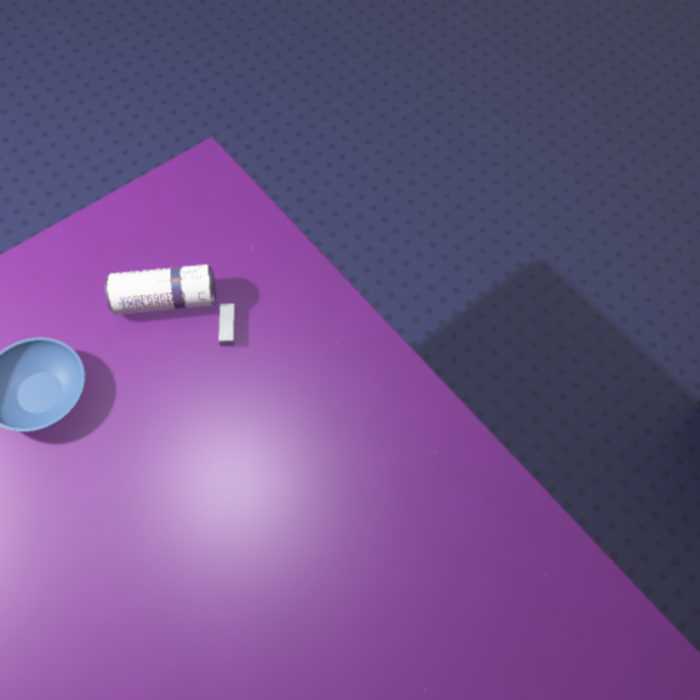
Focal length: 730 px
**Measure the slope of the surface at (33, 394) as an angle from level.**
0°

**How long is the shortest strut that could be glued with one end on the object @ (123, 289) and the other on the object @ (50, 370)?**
2.7 inches

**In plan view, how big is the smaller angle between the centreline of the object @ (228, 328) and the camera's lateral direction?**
87°

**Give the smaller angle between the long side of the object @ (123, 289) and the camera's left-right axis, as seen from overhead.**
8°

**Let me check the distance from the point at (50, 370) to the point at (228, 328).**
8.9 inches

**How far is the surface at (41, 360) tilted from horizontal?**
32°

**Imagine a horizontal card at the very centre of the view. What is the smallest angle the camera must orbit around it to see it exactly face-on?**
26°

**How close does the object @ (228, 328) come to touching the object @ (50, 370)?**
6.6 inches

